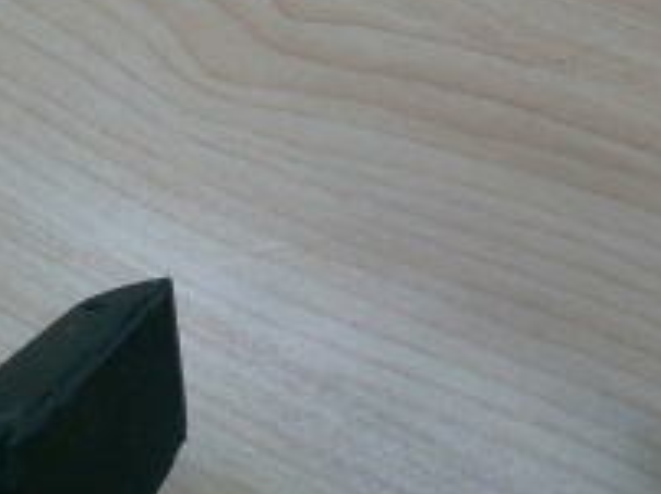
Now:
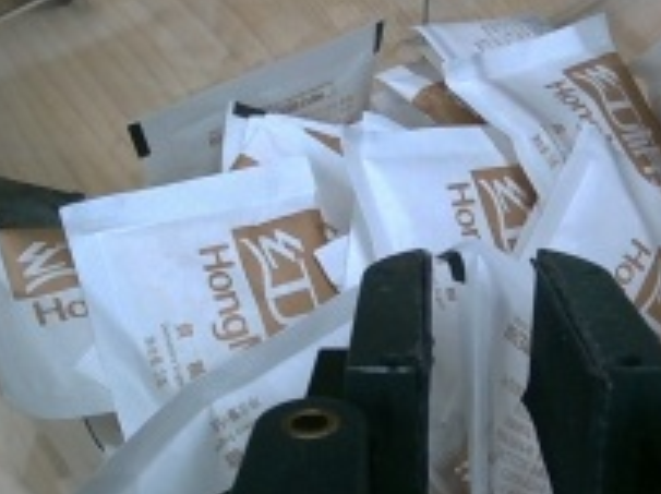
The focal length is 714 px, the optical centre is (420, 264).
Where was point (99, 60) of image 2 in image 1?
out of view
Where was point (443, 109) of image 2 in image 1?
out of view
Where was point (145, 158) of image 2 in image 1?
out of view
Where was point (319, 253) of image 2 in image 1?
out of view
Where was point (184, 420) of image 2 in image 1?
out of view
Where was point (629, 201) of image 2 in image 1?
out of view
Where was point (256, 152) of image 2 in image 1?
out of view
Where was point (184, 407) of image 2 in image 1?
out of view
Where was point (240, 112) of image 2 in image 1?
out of view
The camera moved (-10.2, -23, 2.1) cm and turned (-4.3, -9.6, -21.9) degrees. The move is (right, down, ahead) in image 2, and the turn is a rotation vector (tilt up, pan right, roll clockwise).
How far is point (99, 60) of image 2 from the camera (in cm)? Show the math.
Same point in image 1: out of view, so can't triangulate
Depth by eye ≈ 22.8 cm
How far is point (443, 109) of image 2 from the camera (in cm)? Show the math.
Same point in image 1: out of view, so can't triangulate
Depth by eye ≈ 17.1 cm
